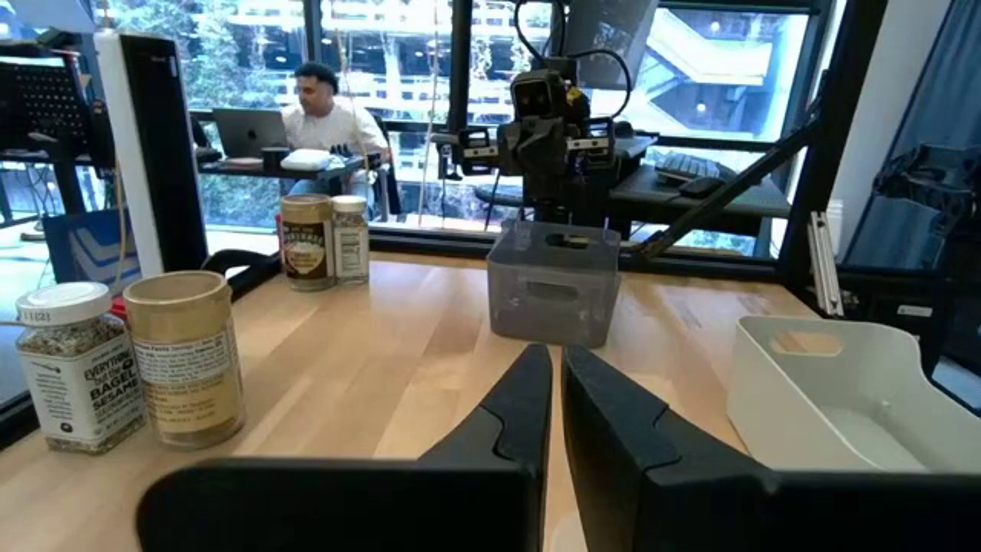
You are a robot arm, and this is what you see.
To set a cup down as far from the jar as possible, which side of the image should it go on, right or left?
Right.
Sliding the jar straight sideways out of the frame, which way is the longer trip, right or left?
Right.
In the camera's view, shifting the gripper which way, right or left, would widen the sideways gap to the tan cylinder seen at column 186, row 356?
Right.
